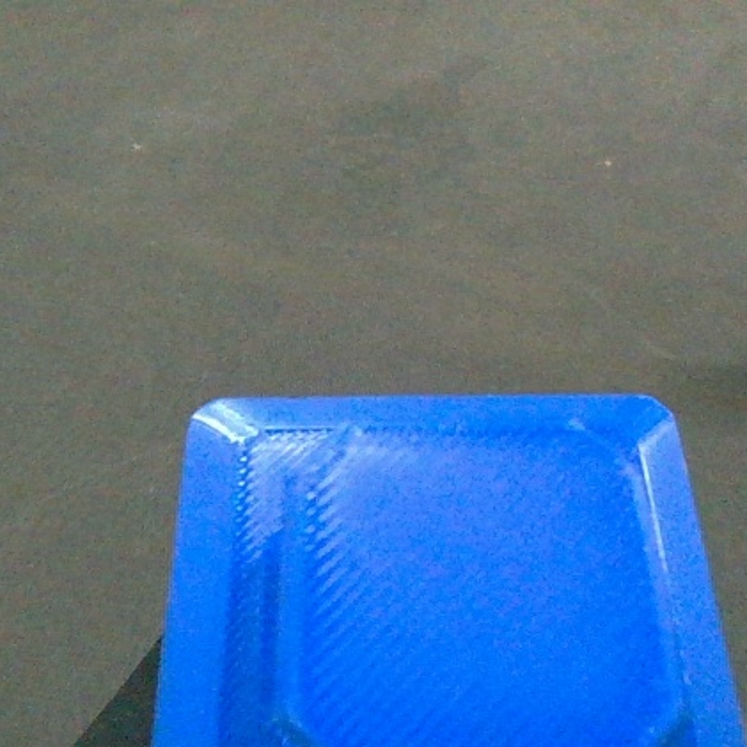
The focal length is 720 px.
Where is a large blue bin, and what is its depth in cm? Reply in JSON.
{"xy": [444, 637], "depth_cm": 6.2}
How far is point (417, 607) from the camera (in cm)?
6.3
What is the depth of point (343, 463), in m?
0.067
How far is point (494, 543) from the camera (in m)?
0.064
